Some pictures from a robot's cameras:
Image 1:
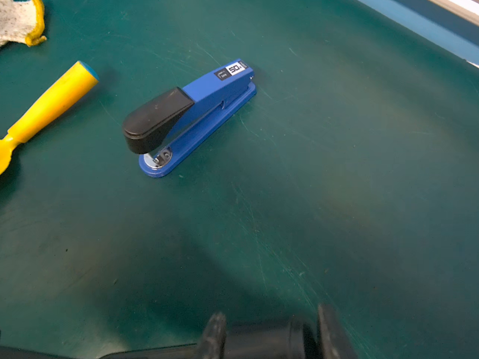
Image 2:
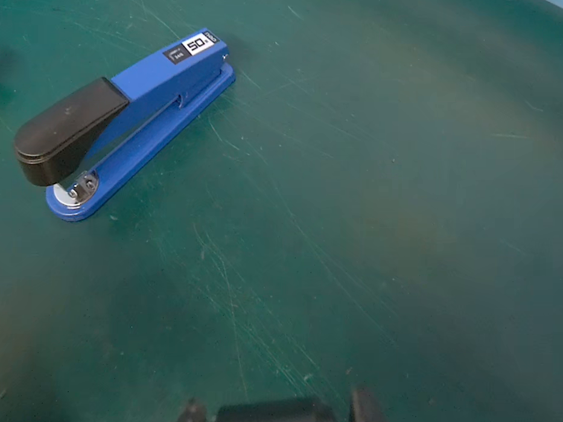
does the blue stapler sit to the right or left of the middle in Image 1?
left

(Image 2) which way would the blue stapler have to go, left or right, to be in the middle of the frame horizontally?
right

